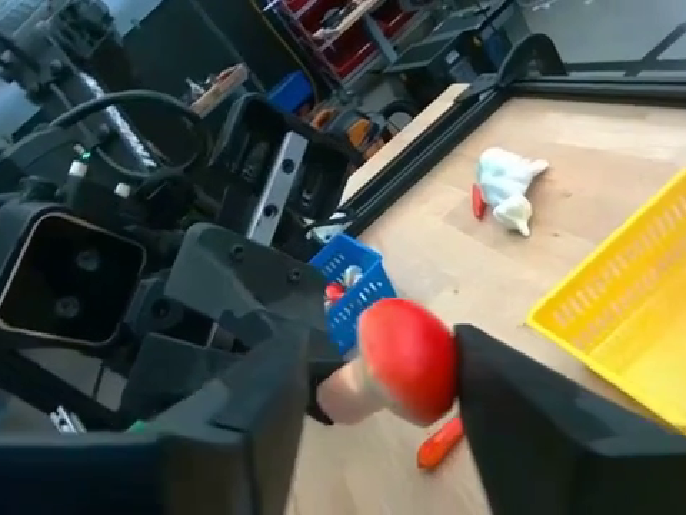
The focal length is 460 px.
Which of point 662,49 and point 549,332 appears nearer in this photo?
point 549,332

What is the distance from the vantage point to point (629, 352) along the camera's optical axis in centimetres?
29.6

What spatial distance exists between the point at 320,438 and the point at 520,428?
37.4cm

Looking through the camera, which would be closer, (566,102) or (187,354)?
(187,354)

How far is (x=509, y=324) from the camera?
14.78 inches

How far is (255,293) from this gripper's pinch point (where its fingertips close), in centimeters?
7.5

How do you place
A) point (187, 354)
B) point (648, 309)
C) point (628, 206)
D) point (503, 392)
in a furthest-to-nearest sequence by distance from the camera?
point (628, 206)
point (648, 309)
point (187, 354)
point (503, 392)

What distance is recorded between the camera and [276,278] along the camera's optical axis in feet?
0.58

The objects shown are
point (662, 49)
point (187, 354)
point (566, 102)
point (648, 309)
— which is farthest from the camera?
point (662, 49)

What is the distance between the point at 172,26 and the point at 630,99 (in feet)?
11.82

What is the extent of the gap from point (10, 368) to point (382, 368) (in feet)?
2.07

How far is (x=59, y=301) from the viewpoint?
166mm

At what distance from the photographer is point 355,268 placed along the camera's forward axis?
53.5 cm

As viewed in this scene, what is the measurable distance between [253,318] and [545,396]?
88 millimetres

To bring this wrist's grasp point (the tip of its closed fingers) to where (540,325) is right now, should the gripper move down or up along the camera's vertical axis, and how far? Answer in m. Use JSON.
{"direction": "down", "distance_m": 0.024}

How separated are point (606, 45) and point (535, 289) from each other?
7.595 ft

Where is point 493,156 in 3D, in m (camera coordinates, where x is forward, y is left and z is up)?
(0.455, -0.148, 0.099)

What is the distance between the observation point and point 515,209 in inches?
16.99

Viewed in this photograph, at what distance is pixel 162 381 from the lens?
0.15 meters

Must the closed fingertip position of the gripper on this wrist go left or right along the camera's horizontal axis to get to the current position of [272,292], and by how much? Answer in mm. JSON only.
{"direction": "left", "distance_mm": 36}

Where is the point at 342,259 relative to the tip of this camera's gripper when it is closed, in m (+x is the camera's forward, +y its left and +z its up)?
(0.441, 0.011, 0.017)

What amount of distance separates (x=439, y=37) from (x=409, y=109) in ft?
1.10

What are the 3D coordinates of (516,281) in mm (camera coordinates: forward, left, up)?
(401, -150, -20)

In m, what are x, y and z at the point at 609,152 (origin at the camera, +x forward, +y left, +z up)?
(0.440, -0.253, 0.100)

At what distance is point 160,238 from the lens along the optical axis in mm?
190

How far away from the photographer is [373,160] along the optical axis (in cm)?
77.6

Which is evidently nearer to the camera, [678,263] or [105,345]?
[105,345]
